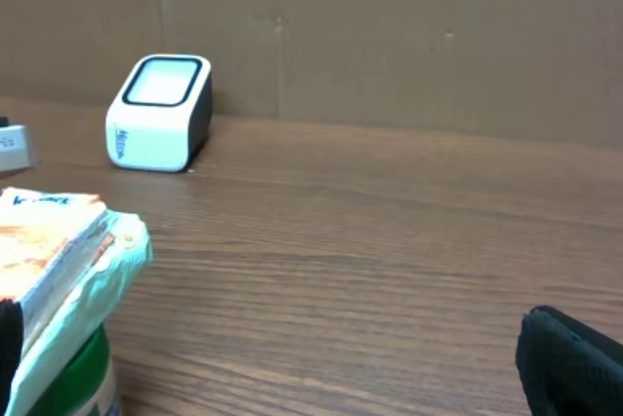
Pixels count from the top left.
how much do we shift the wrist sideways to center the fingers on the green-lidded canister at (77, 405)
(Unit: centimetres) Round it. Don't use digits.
left: eight centimetres

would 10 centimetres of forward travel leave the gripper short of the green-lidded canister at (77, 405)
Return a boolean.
false

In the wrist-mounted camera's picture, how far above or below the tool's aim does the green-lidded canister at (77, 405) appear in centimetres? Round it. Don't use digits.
down: eleven centimetres

